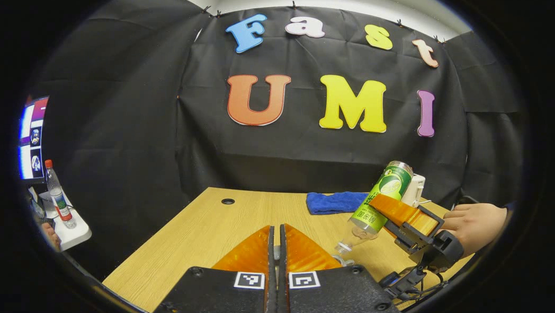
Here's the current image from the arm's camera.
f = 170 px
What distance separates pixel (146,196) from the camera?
0.600 m
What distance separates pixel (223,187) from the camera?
0.818 m
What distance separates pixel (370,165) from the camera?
0.718 m
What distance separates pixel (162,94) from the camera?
0.642 m
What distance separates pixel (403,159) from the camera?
0.712 m
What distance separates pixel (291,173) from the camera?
0.752 m
